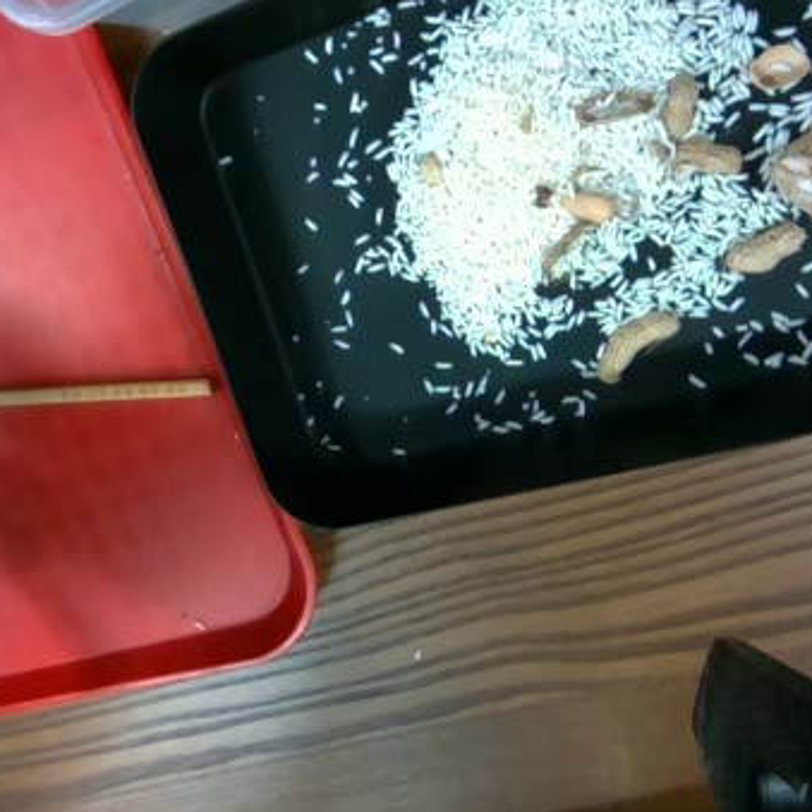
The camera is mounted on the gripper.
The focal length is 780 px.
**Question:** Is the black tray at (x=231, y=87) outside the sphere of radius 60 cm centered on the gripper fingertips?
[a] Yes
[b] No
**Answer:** [b] No

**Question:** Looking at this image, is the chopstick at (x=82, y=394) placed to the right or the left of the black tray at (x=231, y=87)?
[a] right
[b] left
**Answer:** [b] left

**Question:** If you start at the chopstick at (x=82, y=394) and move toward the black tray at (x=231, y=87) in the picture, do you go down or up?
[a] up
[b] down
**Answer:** [a] up

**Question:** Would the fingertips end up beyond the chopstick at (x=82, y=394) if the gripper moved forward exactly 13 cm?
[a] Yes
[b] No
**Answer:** [b] No

